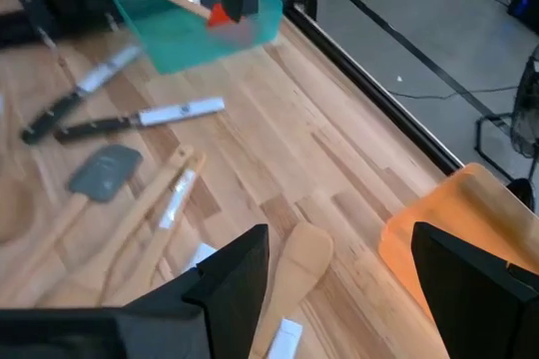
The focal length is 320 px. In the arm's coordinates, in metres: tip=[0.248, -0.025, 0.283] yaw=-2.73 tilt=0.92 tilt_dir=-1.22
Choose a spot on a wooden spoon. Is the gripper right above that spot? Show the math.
Wooden spoon: pixel (307, 250)
Going straight down, the gripper lands at: (305, 336)
Error right in the picture ≈ 0.002 m
Error up in the picture ≈ 0.103 m
Picture right, in the arm's axes = (cos(yaw), sin(yaw)) = (cos(-2.73), sin(-2.73)) = (-0.916, -0.400)
Picture up, in the arm's axes = (-sin(yaw), cos(yaw)) = (0.400, -0.916)
Move = error right · picture right + error up · picture up = 0.002 · (-0.916, -0.400) + 0.103 · (0.400, -0.916) = (0.039, -0.095) m
Target = tip + move = (0.248, -0.025) + (0.039, -0.095) = (0.287, -0.120) m
Length of the move = √(0.039² + (-0.095)²) = 0.103 m
Lined up (within 0.02 m)? 0.103 ≥ 0.02, so no
